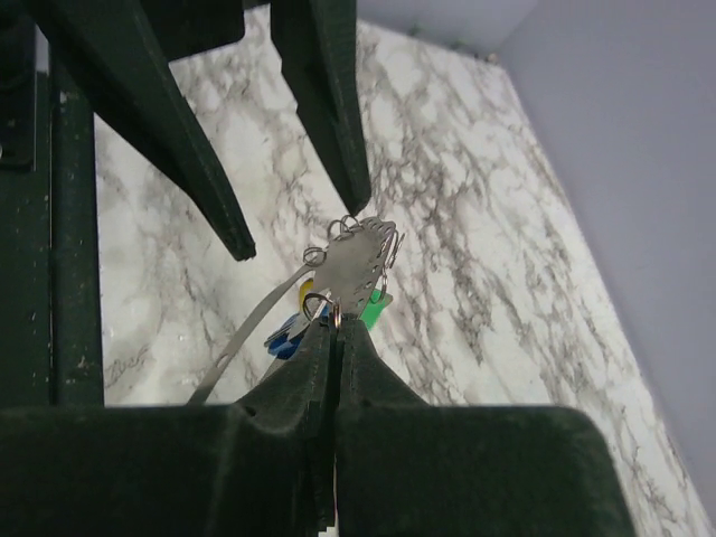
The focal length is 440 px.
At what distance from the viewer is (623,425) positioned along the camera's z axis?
590mm

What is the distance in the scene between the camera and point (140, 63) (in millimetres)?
104

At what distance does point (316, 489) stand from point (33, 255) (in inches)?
14.60

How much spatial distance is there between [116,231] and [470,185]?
46.9 cm

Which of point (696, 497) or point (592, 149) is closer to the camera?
point (696, 497)

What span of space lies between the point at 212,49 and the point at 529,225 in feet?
1.99

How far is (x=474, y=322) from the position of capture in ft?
1.75

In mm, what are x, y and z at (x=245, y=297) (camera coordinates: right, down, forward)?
(-107, 23, 403)

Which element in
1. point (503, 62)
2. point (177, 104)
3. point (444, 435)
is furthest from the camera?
point (503, 62)

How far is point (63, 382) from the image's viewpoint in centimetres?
31.5

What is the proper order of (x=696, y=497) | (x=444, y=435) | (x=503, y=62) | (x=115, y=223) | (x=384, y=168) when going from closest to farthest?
1. (x=444, y=435)
2. (x=115, y=223)
3. (x=384, y=168)
4. (x=696, y=497)
5. (x=503, y=62)

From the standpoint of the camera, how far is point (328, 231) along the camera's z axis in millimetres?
454

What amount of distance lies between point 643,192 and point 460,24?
0.45 meters

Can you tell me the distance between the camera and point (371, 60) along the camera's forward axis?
656 millimetres

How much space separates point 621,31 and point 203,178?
2.662ft

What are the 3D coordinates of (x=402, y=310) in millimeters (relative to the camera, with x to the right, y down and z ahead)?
(45, 43, 486)

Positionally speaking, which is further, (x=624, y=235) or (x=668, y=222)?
(x=624, y=235)

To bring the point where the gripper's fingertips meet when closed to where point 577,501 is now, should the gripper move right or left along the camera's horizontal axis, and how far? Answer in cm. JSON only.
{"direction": "right", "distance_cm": 2.0}

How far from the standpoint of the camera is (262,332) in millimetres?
397

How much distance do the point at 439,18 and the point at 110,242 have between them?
700 millimetres

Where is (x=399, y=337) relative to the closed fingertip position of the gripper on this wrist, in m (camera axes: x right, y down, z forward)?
(0.047, 0.050, 0.320)

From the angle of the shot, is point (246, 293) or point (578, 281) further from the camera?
point (578, 281)

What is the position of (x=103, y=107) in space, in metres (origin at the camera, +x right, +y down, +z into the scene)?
(-0.085, -0.054, 0.142)

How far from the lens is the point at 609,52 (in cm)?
70.7

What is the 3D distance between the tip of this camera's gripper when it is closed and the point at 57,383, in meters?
0.28

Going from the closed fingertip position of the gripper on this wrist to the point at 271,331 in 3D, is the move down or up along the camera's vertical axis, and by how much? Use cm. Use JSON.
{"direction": "down", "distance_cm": 3.5}

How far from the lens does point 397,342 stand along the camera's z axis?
0.47 m
